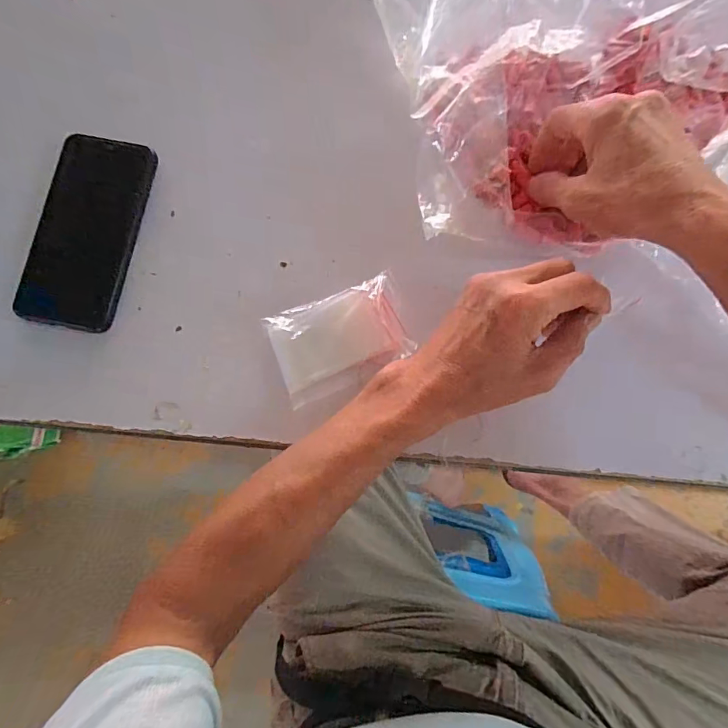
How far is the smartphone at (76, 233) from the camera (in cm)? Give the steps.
Edge pixels: (113, 139), (59, 327)
Actual size across the line of sight ≈ 15.6 cm
Size in the image = sqrt((113 - 59)^2 + (327 - 139)^2) = 196 px
Focal length ≈ 440 px
Depth = focal length * actual size / size in the image = 440 * 15.6 / 196 = 35.0 cm
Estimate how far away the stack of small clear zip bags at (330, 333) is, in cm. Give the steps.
Edge pixels: (278, 366), (399, 319)
Actual size across the line of sight ≈ 9.9 cm
Size in the image = sqrt((399 - 278)^2 + (366 - 319)^2) = 130 px
Depth = focal length * actual size / size in the image = 440 * 9.9 / 130 = 33.5 cm
